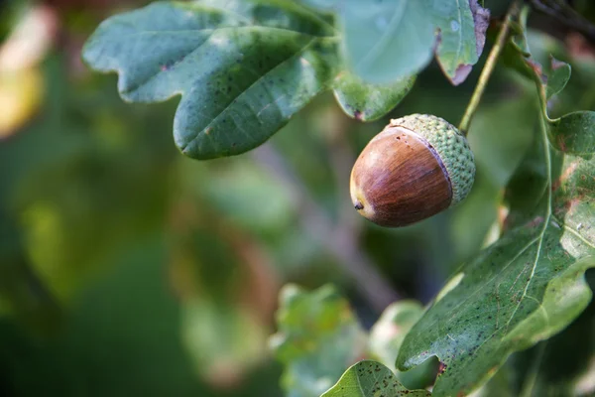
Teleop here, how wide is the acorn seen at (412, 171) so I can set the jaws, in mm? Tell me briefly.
The estimated width of the acorn seen at (412, 171) is 19 millimetres.
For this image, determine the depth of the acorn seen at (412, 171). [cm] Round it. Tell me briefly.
The range from the camera to the acorn seen at (412, 171) is 20 centimetres.
